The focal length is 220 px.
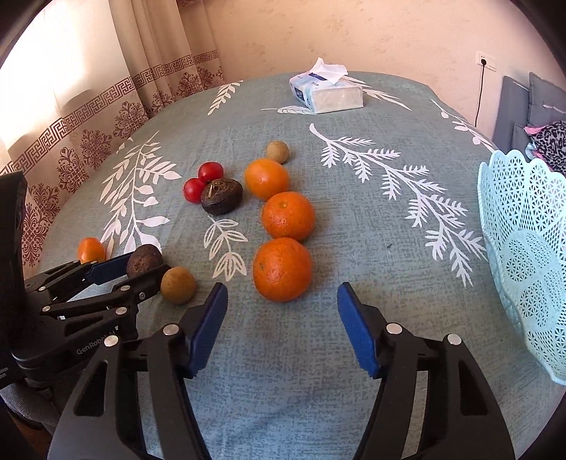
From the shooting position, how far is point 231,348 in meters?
0.118

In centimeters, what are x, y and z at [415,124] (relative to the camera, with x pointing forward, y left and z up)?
(25.2, -20.4, 16.2)

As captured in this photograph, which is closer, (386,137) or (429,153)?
(429,153)

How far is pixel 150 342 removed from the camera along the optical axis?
2.44 inches

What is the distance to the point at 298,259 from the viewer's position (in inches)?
4.74

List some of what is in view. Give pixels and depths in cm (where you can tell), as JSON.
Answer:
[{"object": "pale blue lattice basket", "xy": [524, 247]}, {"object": "mandarin", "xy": [282, 270], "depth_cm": 11.8}]

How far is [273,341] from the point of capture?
11.9 centimetres

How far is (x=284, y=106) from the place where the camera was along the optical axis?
0.348 meters

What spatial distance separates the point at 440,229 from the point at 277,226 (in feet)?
0.443

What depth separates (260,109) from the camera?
0.356 meters

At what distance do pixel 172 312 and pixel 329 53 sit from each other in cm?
117.7

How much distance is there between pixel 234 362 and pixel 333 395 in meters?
0.061

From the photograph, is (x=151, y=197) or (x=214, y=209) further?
(x=151, y=197)

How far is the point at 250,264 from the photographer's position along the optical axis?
0.160m

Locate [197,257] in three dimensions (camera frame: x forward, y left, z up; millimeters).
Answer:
(171, 69, -21)

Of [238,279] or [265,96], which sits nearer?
[238,279]

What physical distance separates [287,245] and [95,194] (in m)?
0.382

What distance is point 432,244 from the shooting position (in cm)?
13.8
